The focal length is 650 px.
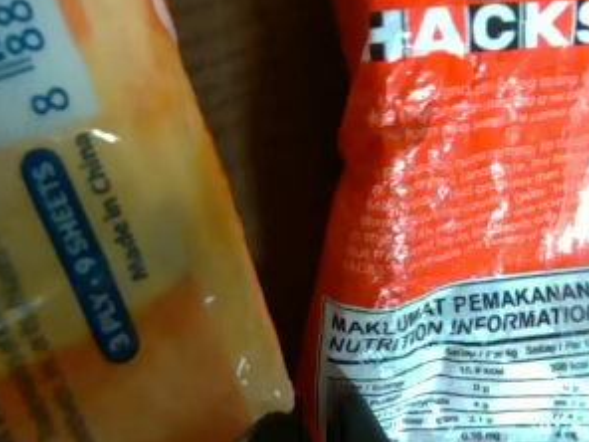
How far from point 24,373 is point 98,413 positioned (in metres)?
0.010

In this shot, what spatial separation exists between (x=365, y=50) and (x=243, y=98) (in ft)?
0.072

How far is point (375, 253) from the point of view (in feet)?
0.293

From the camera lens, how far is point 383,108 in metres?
0.088

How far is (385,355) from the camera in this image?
9.3 centimetres

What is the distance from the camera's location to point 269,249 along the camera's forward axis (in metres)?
0.104

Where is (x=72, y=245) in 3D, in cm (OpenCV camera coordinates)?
(-2.7, 0.3, 7.9)

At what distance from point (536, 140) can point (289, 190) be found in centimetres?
3.8

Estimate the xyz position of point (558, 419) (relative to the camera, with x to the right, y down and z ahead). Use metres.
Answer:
(0.041, 0.031, 0.101)

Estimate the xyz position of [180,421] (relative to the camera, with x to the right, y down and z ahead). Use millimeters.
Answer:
(-15, 26, 86)

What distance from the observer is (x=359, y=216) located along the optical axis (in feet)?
0.295

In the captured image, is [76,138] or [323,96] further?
[323,96]

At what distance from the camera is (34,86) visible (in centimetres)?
7.7

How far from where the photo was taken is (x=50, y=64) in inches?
3.04

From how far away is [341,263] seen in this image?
0.299ft

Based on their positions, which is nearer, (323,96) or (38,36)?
(38,36)

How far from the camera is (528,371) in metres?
0.098

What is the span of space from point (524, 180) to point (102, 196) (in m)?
0.058
